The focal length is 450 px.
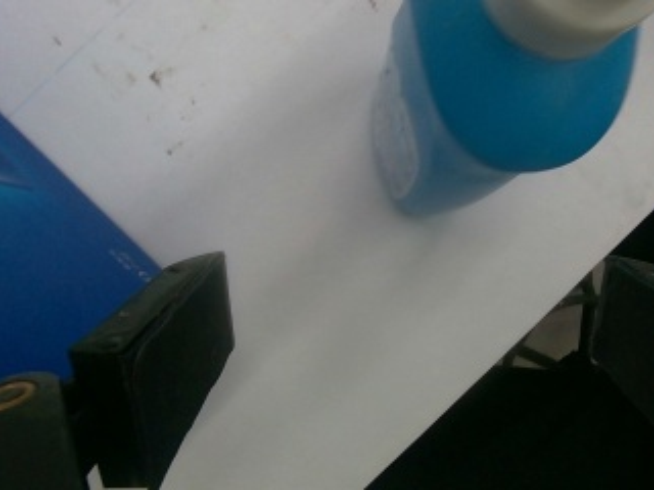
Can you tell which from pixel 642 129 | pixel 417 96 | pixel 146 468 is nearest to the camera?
pixel 146 468

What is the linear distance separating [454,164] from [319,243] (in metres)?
0.148

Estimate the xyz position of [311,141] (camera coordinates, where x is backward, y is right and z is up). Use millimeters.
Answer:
(-261, -8, 60)

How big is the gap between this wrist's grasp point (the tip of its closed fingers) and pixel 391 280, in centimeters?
15.2

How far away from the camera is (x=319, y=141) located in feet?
0.858

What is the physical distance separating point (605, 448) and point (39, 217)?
396 mm

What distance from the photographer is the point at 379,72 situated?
25.9 cm

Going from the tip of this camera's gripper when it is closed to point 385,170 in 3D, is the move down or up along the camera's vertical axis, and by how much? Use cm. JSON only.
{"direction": "up", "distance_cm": 4.8}

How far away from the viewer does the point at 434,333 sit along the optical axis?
26.3cm

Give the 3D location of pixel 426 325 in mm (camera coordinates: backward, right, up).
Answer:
(-263, 60, -49)

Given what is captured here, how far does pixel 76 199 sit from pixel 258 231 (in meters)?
0.097

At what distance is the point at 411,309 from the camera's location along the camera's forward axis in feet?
0.862

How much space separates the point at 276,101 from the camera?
0.261m

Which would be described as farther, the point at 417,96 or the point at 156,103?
the point at 156,103

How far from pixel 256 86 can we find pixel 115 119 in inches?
3.24

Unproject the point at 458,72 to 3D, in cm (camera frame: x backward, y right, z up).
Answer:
(-9.7, 3.0, 3.9)

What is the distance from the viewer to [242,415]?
26.9 centimetres

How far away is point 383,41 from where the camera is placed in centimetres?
25.8

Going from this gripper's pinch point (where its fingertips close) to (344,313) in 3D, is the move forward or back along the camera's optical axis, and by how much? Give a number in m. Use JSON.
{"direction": "forward", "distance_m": 0.152}

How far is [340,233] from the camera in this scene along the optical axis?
26.2cm

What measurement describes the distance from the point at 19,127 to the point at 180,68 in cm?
9.7

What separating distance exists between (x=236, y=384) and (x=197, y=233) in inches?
3.62

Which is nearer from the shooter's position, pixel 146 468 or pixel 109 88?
pixel 146 468

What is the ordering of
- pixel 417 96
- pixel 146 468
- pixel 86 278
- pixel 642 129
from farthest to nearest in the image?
1. pixel 642 129
2. pixel 86 278
3. pixel 417 96
4. pixel 146 468

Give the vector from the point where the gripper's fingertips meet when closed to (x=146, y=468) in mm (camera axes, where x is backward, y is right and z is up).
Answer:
(42, -47, -27)

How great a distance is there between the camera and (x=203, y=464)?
27.1 centimetres

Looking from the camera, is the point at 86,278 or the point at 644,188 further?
the point at 644,188
